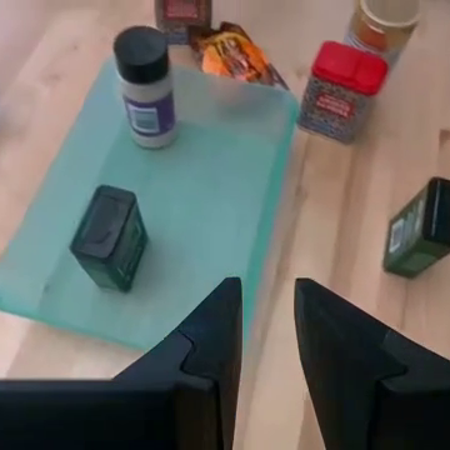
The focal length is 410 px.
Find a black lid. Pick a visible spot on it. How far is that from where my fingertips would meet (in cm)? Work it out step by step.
Where the fingertips would meet: at (264, 299), depth ≈ 11.0 cm
Black lid: at (141, 41), depth ≈ 32.4 cm
Ahead = object depth - fingertip depth = 32.4 - 11.0 = 21.4 cm
Right of the fingertips ≈ -7.8 cm
Down from the fingertips ≈ -16.9 cm
Total distance = √(ahead² + right² + down²) = √(21.4² + (-7.8)² + (-16.9)²) = 28.4 cm
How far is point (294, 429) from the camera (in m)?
0.315
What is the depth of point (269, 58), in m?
0.480
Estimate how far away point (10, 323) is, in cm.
33.7
